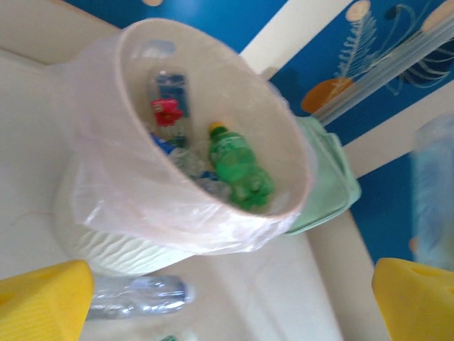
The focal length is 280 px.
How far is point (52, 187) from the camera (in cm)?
43.5
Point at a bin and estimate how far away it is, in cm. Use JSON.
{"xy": [213, 60], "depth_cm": 39.1}
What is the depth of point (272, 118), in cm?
41.6
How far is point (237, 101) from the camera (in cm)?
43.2
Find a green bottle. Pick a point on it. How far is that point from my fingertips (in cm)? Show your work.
Where the fingertips would meet: pixel (232, 274), depth ≈ 9.4 cm
Green bottle: pixel (237, 167), depth ≈ 37.0 cm
Forward = object depth − fingertip depth = 37.0 − 9.4 = 27.6 cm
Right of the fingertips ≈ 1.2 cm
Down from the fingertips ≈ -3.9 cm
Total distance = √(forward² + right² + down²) = √(27.6² + 1.2² + (-3.9)²) = 27.9 cm
